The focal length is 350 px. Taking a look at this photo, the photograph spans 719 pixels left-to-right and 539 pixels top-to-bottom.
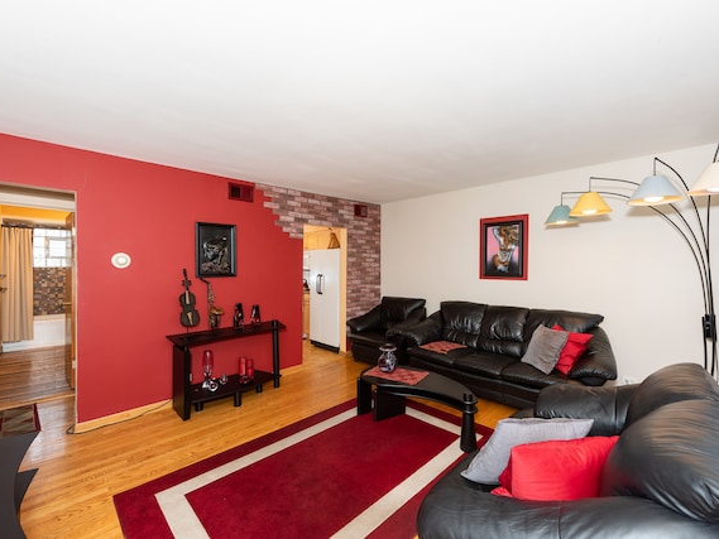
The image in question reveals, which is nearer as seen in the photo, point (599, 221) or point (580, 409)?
point (580, 409)

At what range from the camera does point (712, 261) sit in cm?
297

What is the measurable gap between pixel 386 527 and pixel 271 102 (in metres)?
2.61

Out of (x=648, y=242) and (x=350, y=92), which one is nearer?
(x=350, y=92)

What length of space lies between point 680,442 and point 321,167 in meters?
3.36

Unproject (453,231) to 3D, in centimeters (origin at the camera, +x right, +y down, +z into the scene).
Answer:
(133, -54, 490)

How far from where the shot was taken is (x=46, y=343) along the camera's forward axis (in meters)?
5.97

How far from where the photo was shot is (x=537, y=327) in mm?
3724

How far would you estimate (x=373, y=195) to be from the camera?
5102 millimetres

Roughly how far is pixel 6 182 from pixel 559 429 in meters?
4.14

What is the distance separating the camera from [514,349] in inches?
149

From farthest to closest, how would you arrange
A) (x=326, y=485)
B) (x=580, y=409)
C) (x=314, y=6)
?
(x=326, y=485) > (x=580, y=409) > (x=314, y=6)

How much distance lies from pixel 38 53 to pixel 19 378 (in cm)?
439

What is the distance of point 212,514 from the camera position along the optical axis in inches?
80.9

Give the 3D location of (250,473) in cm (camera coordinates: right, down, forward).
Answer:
(-75, 143, 244)

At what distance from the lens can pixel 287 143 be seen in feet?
9.69

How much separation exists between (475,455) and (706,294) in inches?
116

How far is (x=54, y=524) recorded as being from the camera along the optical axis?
2020mm

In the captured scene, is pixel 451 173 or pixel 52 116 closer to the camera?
pixel 52 116

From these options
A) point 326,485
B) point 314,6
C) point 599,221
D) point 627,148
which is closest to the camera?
point 314,6

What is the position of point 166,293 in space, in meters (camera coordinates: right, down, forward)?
(-2.00, 0.25, 3.67)

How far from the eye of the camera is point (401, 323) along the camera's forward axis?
197 inches

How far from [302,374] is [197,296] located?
1.67 m
